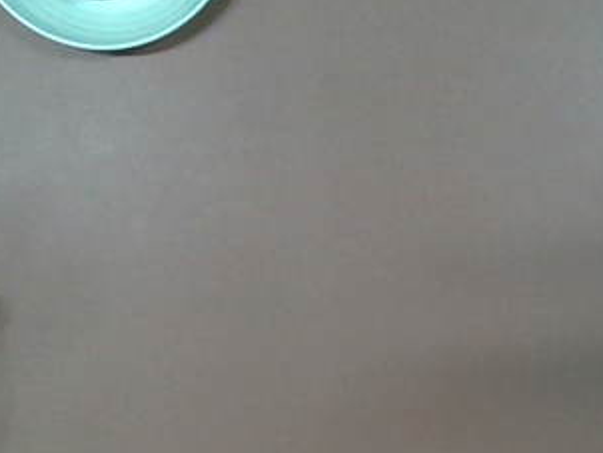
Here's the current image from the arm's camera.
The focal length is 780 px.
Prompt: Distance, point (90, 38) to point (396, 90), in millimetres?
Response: 221 mm

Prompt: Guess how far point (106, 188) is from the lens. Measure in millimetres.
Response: 592 mm

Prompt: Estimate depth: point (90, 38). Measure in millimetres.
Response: 569 mm

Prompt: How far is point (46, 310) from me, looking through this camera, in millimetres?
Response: 599 mm

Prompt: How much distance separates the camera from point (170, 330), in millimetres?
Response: 597 mm

